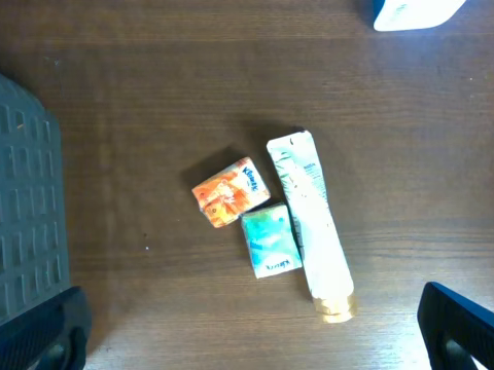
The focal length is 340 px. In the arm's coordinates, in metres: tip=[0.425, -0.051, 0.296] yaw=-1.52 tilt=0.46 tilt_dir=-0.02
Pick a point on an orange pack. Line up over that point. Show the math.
Orange pack: pixel (232, 191)
Where the gripper would land: (248, 216)
Error right in the picture ≈ -0.018 m
Error up in the picture ≈ 0.027 m
Picture right, in the arm's axes = (cos(yaw), sin(yaw)) = (cos(-1.52), sin(-1.52)) = (0.051, -0.999)
Picture up, in the arm's axes = (-sin(yaw), cos(yaw)) = (0.999, 0.051)
Move = error right × picture right + error up × picture up = -0.018 × (0.051, -0.999) + 0.027 × (0.999, 0.051) = (0.026, 0.019) m
Goal = tip + move = (0.425, -0.051) + (0.026, 0.019) = (0.451, -0.032) m
Length of the move = √(0.026² + 0.019²) = 0.032 m
Already lined up (within 0.02 m)? 0.032 ≥ 0.02, so no
